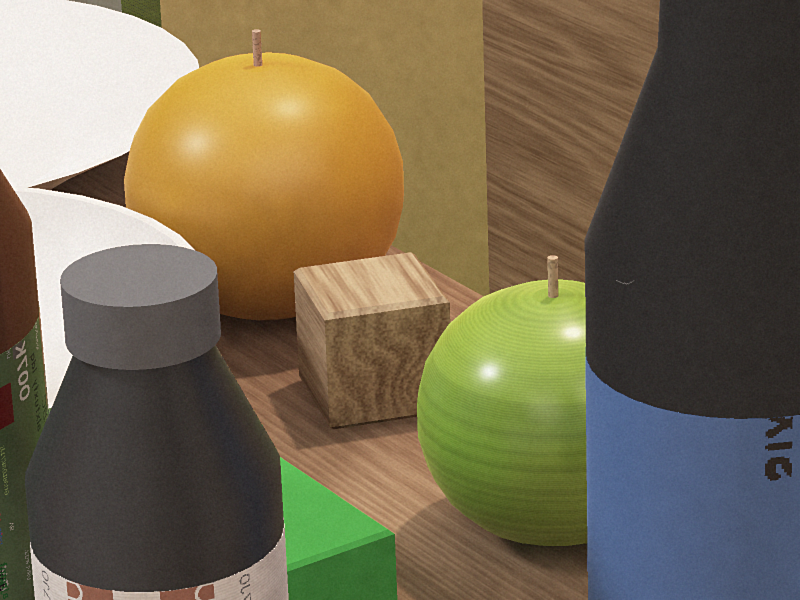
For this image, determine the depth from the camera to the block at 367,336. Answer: 840 millimetres
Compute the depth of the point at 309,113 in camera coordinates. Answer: 880 millimetres
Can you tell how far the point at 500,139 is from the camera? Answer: 1496 millimetres
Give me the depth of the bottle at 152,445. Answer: 599 millimetres
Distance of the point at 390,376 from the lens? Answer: 846 millimetres
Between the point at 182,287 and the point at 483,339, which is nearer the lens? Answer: the point at 182,287
